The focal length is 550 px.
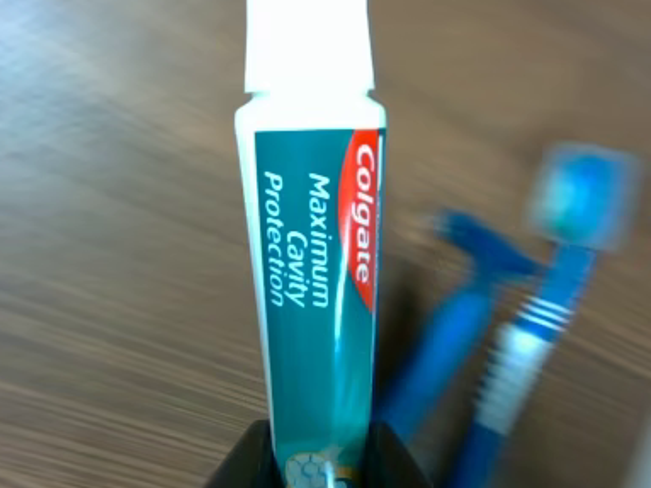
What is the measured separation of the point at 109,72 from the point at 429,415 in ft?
0.523

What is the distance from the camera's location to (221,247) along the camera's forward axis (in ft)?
0.598

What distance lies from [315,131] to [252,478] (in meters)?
0.046

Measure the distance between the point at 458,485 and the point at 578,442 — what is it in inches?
2.10

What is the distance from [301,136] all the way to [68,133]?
135 mm

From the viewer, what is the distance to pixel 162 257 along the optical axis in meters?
0.179

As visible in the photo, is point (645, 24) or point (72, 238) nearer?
point (72, 238)

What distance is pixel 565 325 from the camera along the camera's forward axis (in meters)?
0.207

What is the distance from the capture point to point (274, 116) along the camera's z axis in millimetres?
62

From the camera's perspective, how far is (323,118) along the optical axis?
0.061 metres

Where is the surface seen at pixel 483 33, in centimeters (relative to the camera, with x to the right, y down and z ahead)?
(5.6, -7.4, 19.5)

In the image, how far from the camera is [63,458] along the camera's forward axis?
177 millimetres

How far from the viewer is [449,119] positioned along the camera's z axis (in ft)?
0.638

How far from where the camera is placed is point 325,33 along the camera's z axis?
0.064 metres

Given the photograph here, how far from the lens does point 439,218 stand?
19.6 cm

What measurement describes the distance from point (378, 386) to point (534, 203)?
0.289 ft

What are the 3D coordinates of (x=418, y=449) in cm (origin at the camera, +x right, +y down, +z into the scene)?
(3.4, 7.6, 20.1)

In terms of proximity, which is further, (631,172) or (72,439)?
(631,172)

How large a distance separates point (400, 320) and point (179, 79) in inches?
4.33

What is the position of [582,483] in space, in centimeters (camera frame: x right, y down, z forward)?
(10.2, 9.5, 21.6)
